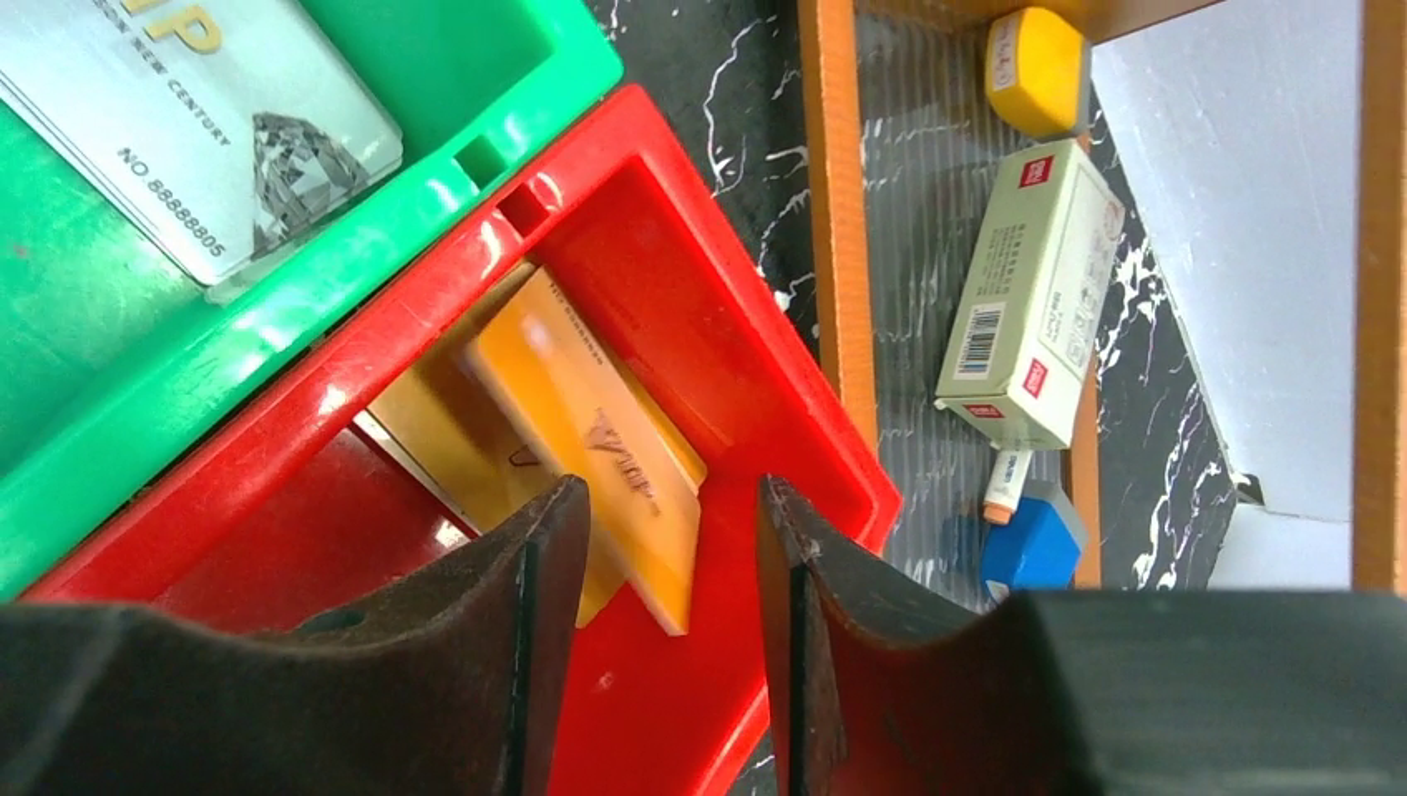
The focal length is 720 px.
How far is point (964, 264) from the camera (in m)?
0.297
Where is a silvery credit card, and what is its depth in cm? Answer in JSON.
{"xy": [201, 133], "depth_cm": 14.9}
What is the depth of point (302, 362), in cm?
10.3
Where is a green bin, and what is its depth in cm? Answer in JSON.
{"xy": [332, 282], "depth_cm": 10.3}
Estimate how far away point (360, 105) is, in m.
0.167
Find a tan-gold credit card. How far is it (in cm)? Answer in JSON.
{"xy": [589, 430], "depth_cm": 17.9}
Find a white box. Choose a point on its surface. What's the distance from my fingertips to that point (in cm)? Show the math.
Where the fingertips would meet: at (666, 490), depth ≈ 14.9 cm
White box: at (1022, 299), depth ≈ 26.6 cm
Forward = object depth − fingertip depth = 26.6 − 14.9 = 11.7 cm
Right of the fingertips ≈ 12.6 cm
Down from the fingertips ≈ -5.7 cm
Total distance = √(forward² + right² + down²) = √(11.7² + 12.6² + (-5.7)²) = 18.1 cm
